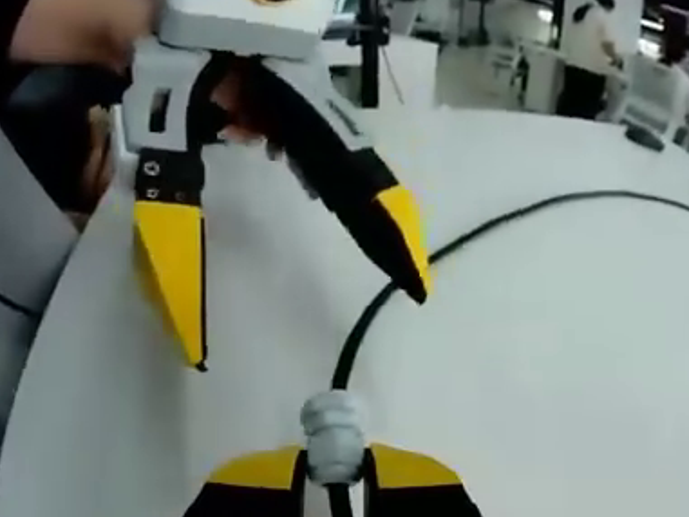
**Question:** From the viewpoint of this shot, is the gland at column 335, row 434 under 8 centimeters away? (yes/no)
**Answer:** no

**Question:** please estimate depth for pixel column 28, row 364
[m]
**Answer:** 0.170 meters

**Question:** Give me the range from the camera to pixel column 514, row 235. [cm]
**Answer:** 29.6 centimeters

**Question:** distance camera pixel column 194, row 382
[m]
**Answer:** 0.178 meters

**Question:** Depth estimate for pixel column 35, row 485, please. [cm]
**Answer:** 11.3 centimeters

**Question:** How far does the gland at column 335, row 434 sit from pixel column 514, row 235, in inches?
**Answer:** 9.7 inches

